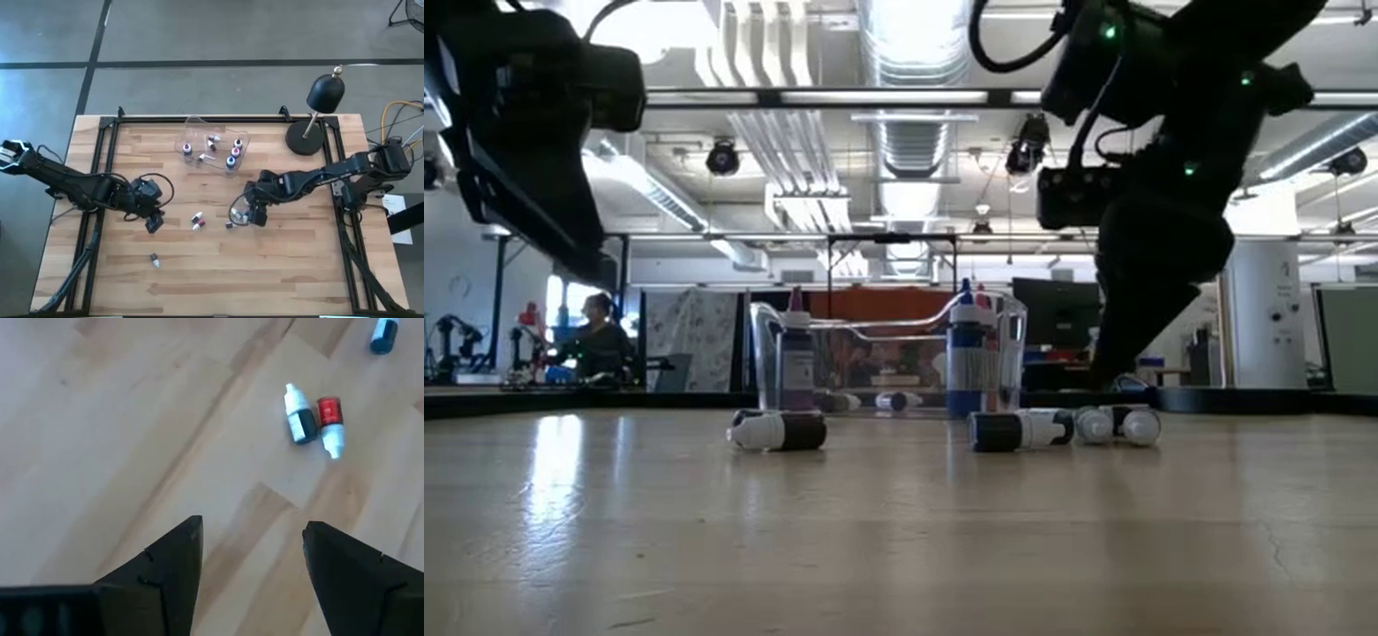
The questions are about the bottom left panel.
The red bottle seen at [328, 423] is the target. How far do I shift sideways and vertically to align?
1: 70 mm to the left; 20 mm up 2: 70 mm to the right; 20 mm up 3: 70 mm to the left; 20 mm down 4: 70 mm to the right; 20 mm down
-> 2
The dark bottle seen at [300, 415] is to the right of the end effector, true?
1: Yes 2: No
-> 1
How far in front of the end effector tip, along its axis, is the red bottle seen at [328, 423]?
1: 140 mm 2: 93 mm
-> 1
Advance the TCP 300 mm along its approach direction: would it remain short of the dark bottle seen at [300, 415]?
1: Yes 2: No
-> 2
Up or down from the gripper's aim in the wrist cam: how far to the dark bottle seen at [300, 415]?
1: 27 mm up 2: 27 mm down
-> 1
